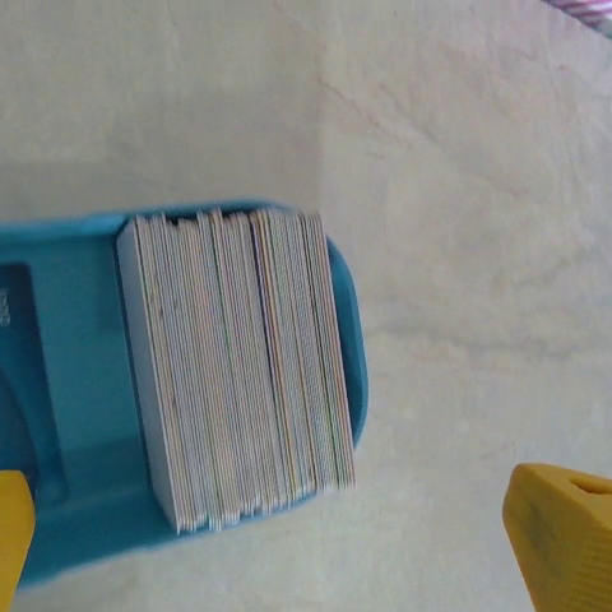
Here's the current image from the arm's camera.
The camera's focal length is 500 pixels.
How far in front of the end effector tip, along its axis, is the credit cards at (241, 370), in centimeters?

The fingertips would draw level with the credit cards at (241, 370) after a forward move of 4.9 cm.

